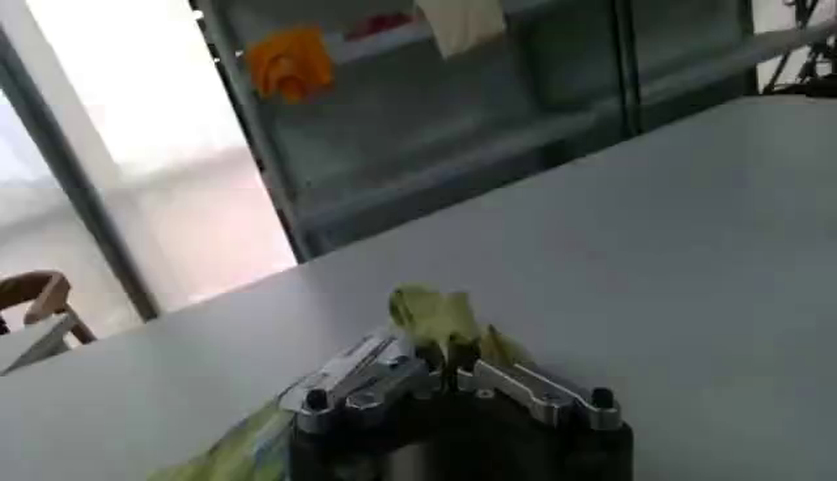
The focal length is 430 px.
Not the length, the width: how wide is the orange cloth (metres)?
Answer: 0.189 metres or so.
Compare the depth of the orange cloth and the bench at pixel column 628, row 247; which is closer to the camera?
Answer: Closer: the bench
